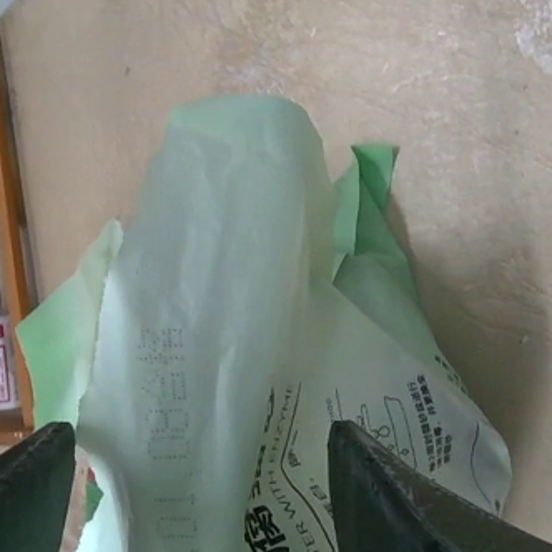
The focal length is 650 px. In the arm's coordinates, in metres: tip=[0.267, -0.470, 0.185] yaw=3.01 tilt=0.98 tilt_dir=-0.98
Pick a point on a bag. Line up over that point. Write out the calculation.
Bag: at (228, 421)
Going straight down, the gripper lands at: (294, 405)
Offset right in the image: about 0.020 m (measured in the arm's xy plane; from this camera angle, the point appears left of the landing spot)
Offset up in the image: about 0.010 m (measured in the arm's xy plane; from this camera angle, the point appears below the landing spot)
Image right, in the arm's axes = (cos(yaw), sin(yaw)) = (cos(3.01), sin(3.01)) = (-0.991, 0.131)
Image up, in the arm's axes = (-sin(yaw), cos(yaw)) = (-0.131, -0.991)
Move = offset right * image right + offset up * image up = 0.020 * (-0.991, 0.131) + 0.010 * (-0.131, -0.991) = (-0.021, -0.007) m
Target = tip + move = (0.267, -0.470) + (-0.021, -0.007) = (0.246, -0.477) m
Length of the move = sqrt((-0.021)^2 + (-0.007)^2) = 0.022 m
Lined up before the move (within 0.02 m)? 0.022 >= 0.02, so no
